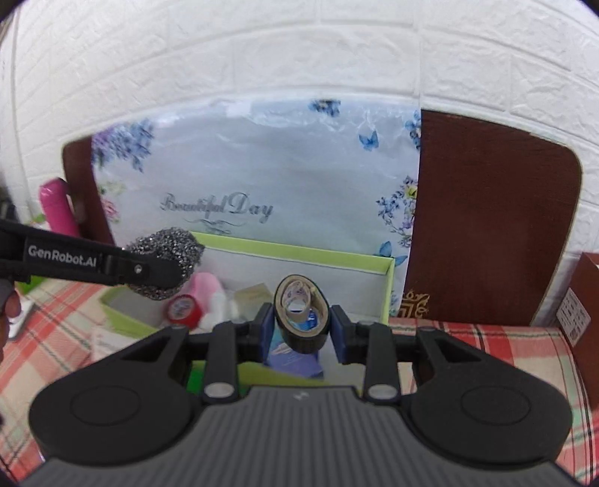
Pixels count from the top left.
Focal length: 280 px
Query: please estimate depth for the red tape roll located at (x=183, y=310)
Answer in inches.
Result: 12.4 in
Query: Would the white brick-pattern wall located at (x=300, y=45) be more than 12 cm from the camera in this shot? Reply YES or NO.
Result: YES
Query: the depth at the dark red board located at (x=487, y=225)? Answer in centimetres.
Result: 24.7 cm
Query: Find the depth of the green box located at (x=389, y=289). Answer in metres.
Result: 0.238 m
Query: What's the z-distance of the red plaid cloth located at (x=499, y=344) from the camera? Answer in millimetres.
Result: 252 mm
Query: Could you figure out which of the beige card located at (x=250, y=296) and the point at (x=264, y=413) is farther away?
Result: The beige card located at (x=250, y=296)
